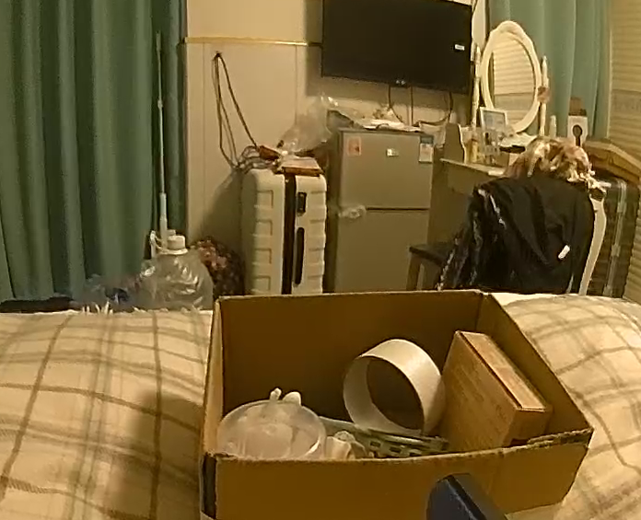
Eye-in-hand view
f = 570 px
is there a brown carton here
Yes
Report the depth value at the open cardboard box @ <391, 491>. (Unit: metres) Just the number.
0.262
